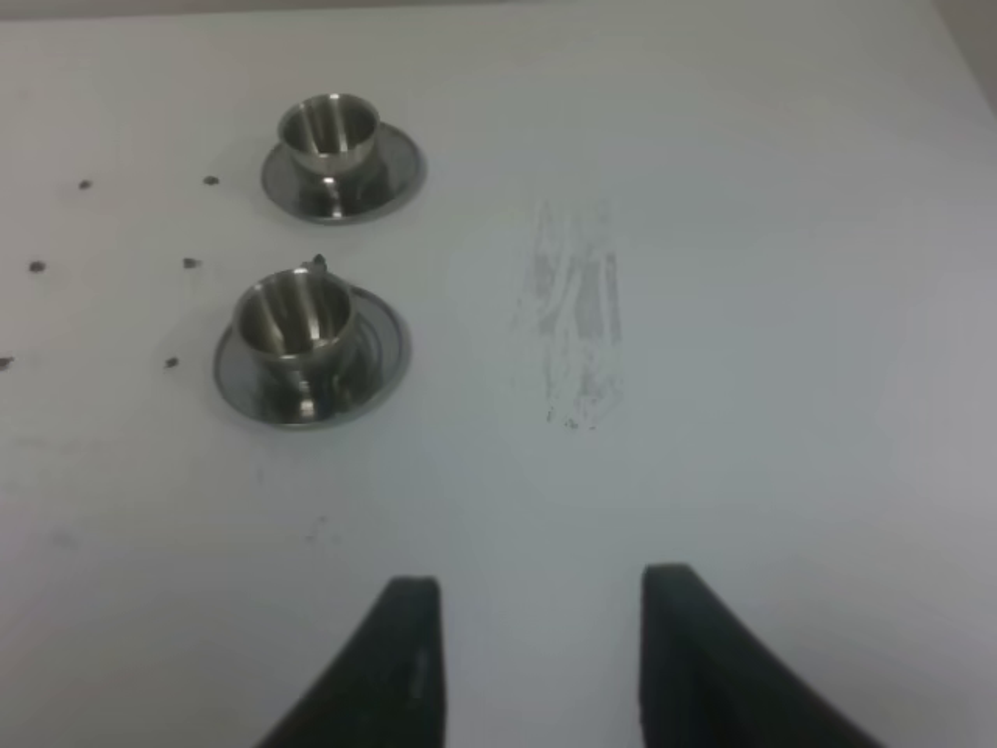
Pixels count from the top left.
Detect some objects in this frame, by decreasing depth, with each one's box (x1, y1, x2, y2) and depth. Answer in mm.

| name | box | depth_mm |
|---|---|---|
| metal saucer | [262, 125, 425, 224] | 558 |
| metal cup | [279, 94, 380, 184] | 553 |
| metal saucer | [213, 288, 410, 429] | 464 |
| metal cup | [232, 265, 358, 415] | 460 |

